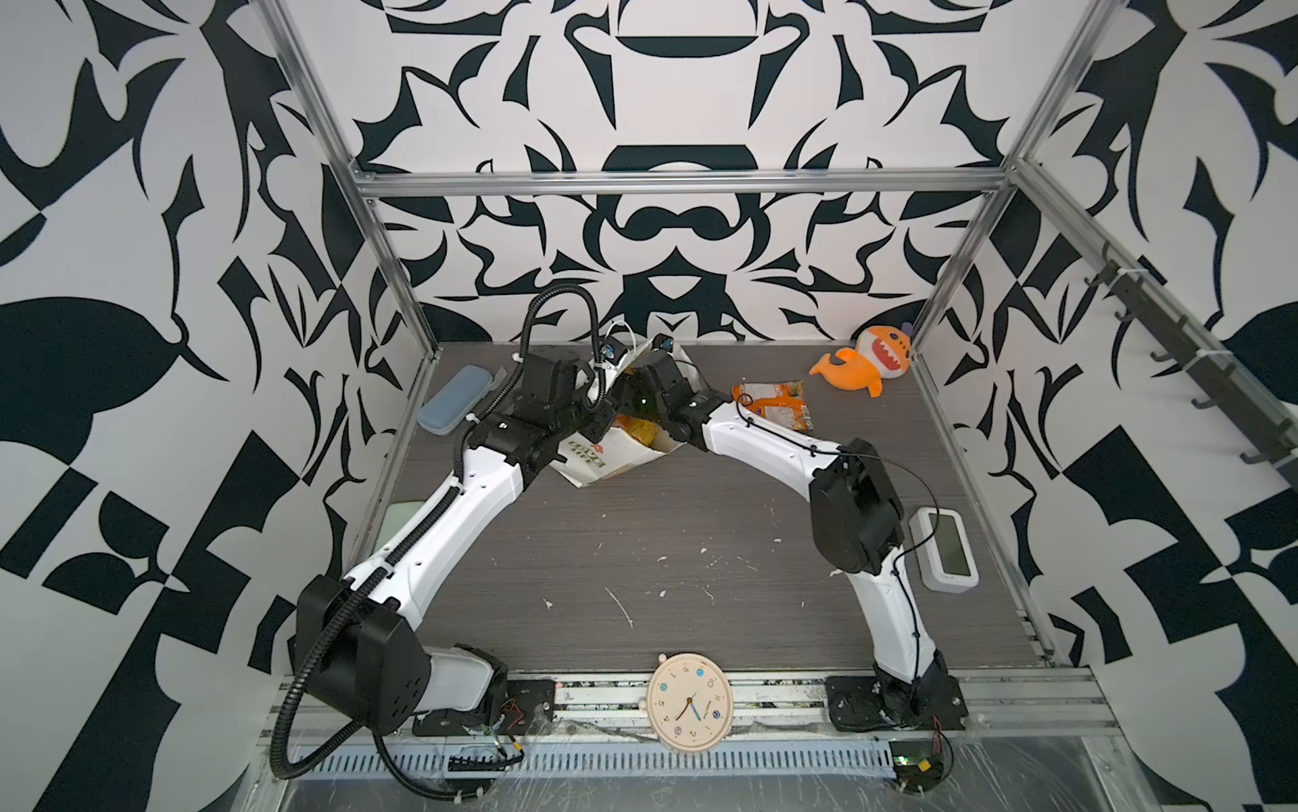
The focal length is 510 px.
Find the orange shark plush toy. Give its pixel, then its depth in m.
(884, 351), 1.112 m
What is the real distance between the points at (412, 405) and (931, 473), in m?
1.078
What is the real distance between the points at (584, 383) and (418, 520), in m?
0.308
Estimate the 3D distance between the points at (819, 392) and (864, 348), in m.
0.144
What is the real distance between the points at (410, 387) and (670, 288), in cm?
66.0
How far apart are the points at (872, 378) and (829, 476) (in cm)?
66.8
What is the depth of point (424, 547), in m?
0.457
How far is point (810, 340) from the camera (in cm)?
127.3
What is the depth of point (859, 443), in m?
0.582
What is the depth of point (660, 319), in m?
1.232
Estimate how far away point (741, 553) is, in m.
0.907
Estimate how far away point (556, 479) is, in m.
0.988
